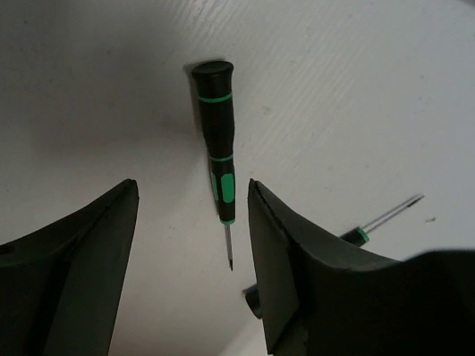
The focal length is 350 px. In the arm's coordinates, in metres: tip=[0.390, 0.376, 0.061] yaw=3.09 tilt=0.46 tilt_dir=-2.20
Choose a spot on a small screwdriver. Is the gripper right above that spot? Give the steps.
Small screwdriver: pixel (213, 76)
Spot straight below the gripper: (175, 143)
Offset right in the picture ≈ 0.015 m
Offset up in the picture ≈ 0.040 m
Picture right, in the arm's axes = (cos(yaw), sin(yaw)) = (cos(3.09), sin(3.09)) = (-0.999, 0.052)
Picture up, in the arm's axes = (-sin(yaw), cos(yaw)) = (-0.052, -0.999)
Move = offset right × picture right + offset up × picture up = 0.015 × (-0.999, 0.052) + 0.040 × (-0.052, -0.999) = (-0.017, -0.039) m
New position = tip + move = (0.390, 0.376) + (-0.017, -0.039) = (0.373, 0.337) m
Length of the move = √((-0.017)² + (-0.039)²) = 0.043 m
Lined up (within 0.02 m)? 0.043 ≥ 0.02, so no
